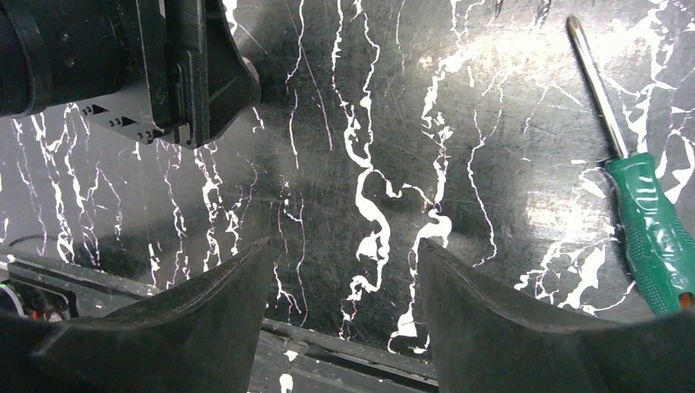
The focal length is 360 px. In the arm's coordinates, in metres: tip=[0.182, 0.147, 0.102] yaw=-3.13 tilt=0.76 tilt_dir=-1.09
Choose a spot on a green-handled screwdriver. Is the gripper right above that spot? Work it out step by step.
Green-handled screwdriver: at (651, 225)
Going straight down, the gripper lands at: (399, 201)
Offset right in the picture ≈ 0.127 m
Offset up in the picture ≈ 0.004 m
Picture right, in the arm's axes = (cos(yaw), sin(yaw)) = (cos(-3.13), sin(-3.13)) = (-1.000, -0.012)
Picture up, in the arm's axes = (-sin(yaw), cos(yaw)) = (0.012, -1.000)
Move = offset right × picture right + offset up × picture up = 0.127 × (-1.000, -0.012) + 0.004 × (0.012, -1.000) = (-0.127, -0.006) m
Goal = tip + move = (0.182, 0.147) + (-0.127, -0.006) = (0.055, 0.141) m
Distance to move = √((-0.127)² + (-0.006)²) = 0.127 m
Lined up (within 0.02 m)? 0.127 ≥ 0.02, so no
